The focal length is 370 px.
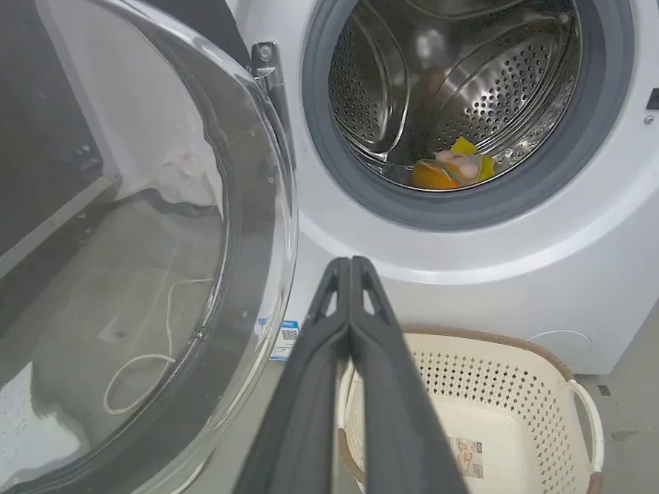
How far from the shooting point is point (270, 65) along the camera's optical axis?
39.1 centimetres

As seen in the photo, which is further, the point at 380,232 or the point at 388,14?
the point at 388,14

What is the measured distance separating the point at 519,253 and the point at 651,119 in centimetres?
21.0

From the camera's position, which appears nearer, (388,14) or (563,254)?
(563,254)

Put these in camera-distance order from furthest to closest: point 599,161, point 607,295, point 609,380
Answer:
1. point 609,380
2. point 607,295
3. point 599,161

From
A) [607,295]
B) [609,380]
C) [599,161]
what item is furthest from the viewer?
[609,380]

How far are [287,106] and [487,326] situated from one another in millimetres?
428

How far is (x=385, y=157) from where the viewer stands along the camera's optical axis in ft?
2.690

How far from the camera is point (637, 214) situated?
0.399 metres

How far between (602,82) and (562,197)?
0.445 ft

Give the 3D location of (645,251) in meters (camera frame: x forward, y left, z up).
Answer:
(0.426, -0.402, -0.006)

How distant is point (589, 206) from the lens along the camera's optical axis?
0.423 meters

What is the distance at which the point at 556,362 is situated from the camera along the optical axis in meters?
0.477

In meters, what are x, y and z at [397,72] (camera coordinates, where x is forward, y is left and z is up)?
(0.720, -0.137, 0.352)

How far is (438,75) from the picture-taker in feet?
2.307

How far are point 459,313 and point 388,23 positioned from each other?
0.542 meters

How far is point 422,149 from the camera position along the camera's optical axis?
31.11 inches

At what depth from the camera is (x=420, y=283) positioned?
0.518 meters

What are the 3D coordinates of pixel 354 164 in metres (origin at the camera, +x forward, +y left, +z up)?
(0.452, -0.030, 0.102)

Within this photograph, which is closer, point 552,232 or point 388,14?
point 552,232

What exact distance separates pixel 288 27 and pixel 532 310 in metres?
0.490

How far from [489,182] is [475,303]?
0.586ft

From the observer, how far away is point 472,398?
0.593 metres
